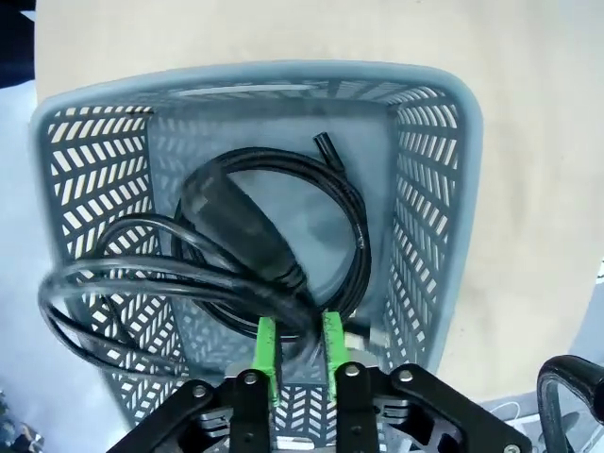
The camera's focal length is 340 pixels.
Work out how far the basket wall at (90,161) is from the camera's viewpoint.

18.5 centimetres

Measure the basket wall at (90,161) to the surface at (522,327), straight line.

42.6 centimetres

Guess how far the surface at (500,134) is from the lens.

23.9 centimetres

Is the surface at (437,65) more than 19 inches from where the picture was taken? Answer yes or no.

no

